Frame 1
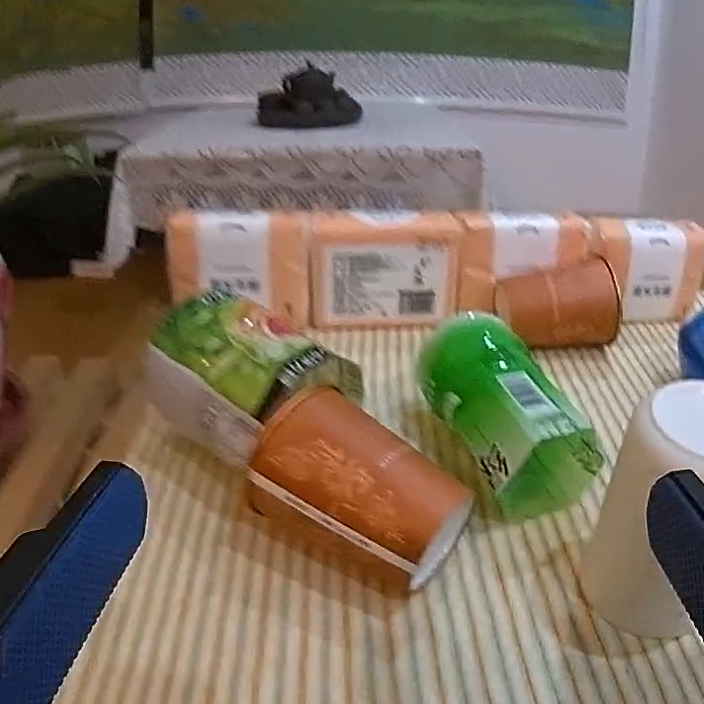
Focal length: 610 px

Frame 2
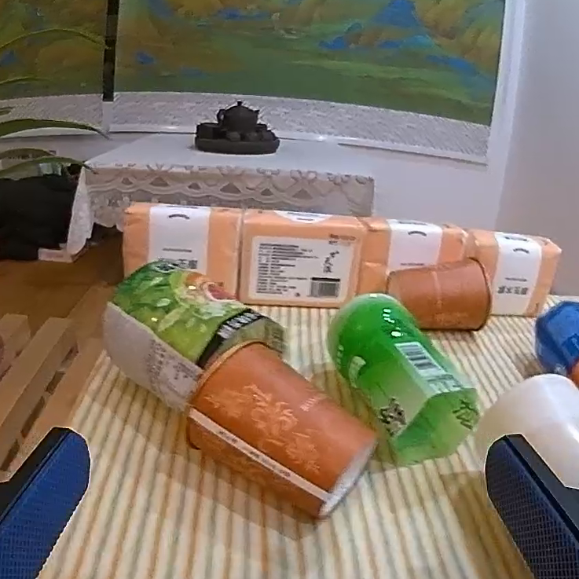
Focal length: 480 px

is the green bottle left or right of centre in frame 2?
Right.
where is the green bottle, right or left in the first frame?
Right.
